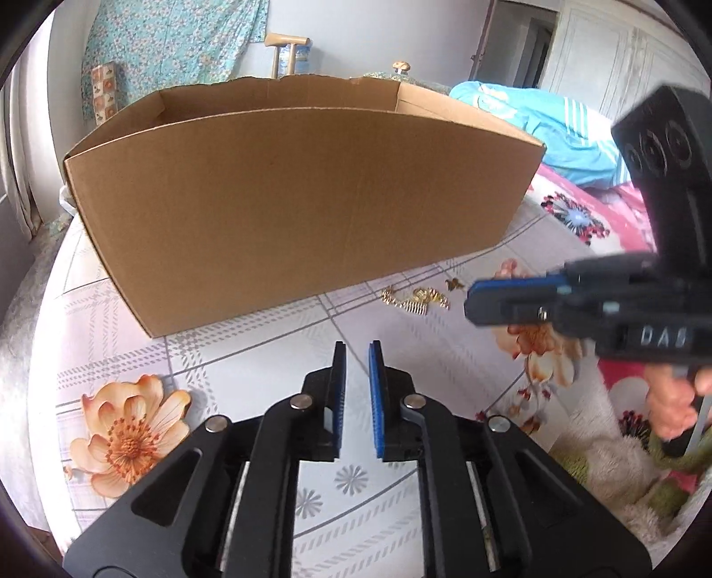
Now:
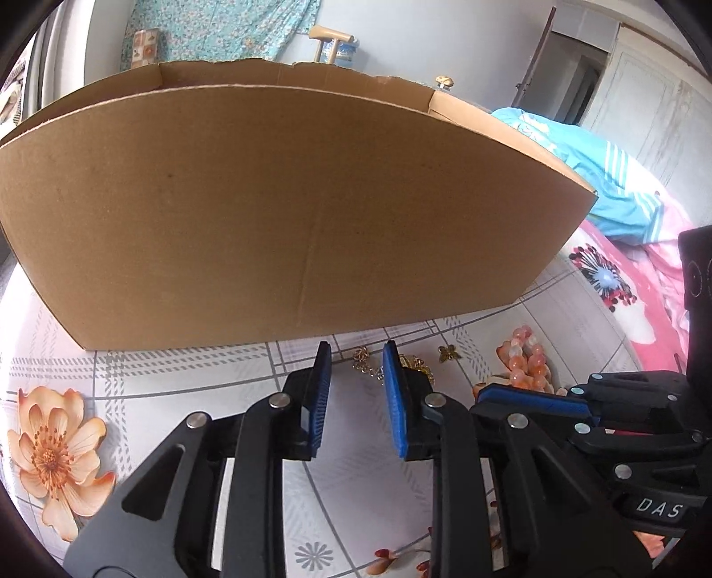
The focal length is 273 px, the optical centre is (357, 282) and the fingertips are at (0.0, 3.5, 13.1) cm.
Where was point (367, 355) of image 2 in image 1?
[392, 292]
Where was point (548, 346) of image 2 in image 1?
[533, 274]
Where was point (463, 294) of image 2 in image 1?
[455, 237]
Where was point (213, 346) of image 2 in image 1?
[274, 306]
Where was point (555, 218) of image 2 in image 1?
[516, 174]
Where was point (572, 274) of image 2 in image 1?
[544, 217]
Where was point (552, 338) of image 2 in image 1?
[536, 268]
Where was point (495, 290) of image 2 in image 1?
[481, 236]
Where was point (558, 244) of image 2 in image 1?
[522, 194]
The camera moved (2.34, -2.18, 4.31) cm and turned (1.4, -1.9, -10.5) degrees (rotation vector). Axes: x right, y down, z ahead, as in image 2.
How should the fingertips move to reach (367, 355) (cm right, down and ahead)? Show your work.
Match in image 1: (392, 292)
Lens distortion: small
With the camera's turn undone = (392, 292) rotated by (-1.4, 1.9, 10.5) degrees = (398, 306)
Shift in y = 306 - 355 = -49 px
Pixels from centre = 306 - 282 = 24 px
Depth = (focal length · move down - pixels from centre · move ahead) / shift = (273 · (-2.18) - 24 · 4.31) / (-49) = (-595.14 - 103.44) / (-49) = -698.58 / (-49) = 14.3 cm
Right of the camera = (x - centre x) · depth / focal length = (367 - 357) · 14.3 / 273 = 0.5 cm
Down from the camera = (y - centre y) · depth / focal length = (355 - 282) · 14.3 / 273 = 3.8 cm
Offset = (right, down, depth) - fingertips = (0.5, 3.8, 14.3) - (0.0, 3.5, 13.1) = (0.5, 0.3, 1.2) cm
If I closed now, would that point be between the fingertips? maybe
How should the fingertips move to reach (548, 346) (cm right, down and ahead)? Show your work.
Match in image 1: (533, 274)
Lens distortion: too large to triangulate
Depth ≈ 17.5 cm
Right of the camera ≈ 15.2 cm
Down from the camera ≈ 5.1 cm
Offset = (right, down, depth) - fingertips = (15.2, 5.1, 17.5) - (0.0, 3.5, 13.1) = (15.2, 1.6, 4.4) cm
If I closed now, would that point be between the fingertips? no
